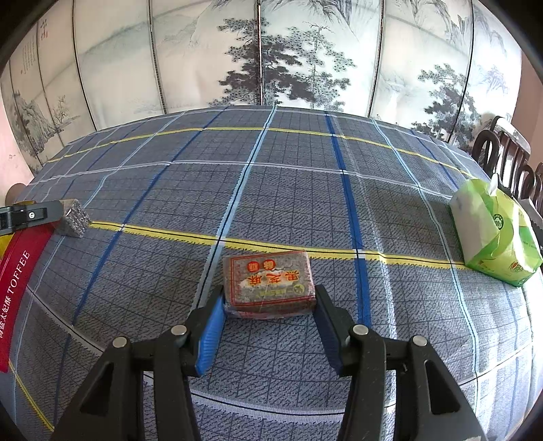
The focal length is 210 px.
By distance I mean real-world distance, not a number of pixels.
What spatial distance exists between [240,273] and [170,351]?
5.9cm

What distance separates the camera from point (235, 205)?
0.179 m

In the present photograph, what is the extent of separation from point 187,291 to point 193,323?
0.169 ft

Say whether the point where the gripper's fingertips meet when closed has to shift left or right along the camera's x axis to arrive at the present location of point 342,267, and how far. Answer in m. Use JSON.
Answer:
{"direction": "right", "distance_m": 0.051}

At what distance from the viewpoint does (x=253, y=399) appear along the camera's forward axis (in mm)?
84

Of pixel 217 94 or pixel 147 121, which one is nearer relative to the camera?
pixel 147 121

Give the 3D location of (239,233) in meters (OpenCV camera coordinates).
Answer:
(-0.021, 0.000, 0.159)

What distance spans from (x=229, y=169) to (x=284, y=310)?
0.540 feet

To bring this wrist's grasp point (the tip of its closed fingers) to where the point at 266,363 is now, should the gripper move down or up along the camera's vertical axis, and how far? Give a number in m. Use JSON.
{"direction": "down", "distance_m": 0.034}

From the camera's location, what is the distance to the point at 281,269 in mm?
113

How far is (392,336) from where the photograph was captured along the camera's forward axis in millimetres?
102

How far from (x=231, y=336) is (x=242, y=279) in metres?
0.035

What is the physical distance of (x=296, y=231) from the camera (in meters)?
0.160

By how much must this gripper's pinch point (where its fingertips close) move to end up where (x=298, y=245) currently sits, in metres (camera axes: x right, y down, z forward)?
(0.021, -0.028, 0.022)

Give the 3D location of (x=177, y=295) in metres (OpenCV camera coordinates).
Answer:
(-0.060, 0.041, 0.125)

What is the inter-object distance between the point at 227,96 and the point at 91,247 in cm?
84.4

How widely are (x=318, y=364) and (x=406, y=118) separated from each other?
1087 millimetres

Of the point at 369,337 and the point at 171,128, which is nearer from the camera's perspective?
the point at 369,337

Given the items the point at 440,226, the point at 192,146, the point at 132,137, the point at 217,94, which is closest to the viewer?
the point at 440,226

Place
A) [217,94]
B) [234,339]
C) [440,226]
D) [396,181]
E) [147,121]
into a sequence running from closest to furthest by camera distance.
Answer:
[234,339]
[440,226]
[396,181]
[147,121]
[217,94]

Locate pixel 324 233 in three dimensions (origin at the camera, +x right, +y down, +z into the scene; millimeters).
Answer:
(44, -1, 158)

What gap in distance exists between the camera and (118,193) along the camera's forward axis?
20.0cm

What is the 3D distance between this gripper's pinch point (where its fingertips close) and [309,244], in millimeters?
47

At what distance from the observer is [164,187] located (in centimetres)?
20.1

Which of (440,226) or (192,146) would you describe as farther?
(192,146)

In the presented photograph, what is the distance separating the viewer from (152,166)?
9.20 inches

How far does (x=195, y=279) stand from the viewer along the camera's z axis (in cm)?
13.4
